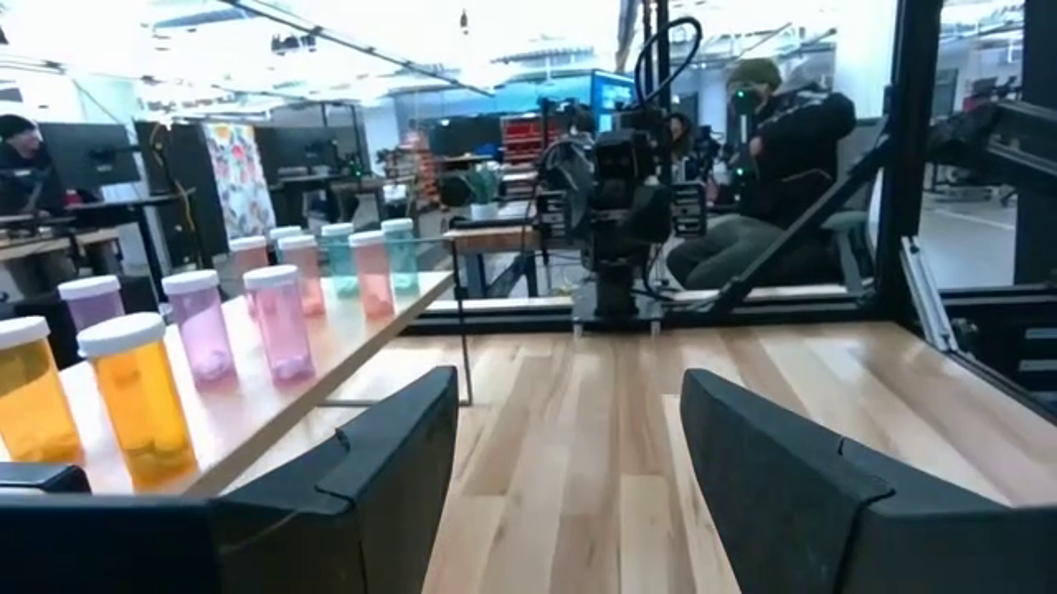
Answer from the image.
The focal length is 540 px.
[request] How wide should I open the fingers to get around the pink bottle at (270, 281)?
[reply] 0.022 m
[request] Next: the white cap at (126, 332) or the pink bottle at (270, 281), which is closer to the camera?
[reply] The white cap
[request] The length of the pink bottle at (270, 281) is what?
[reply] 0.059 m
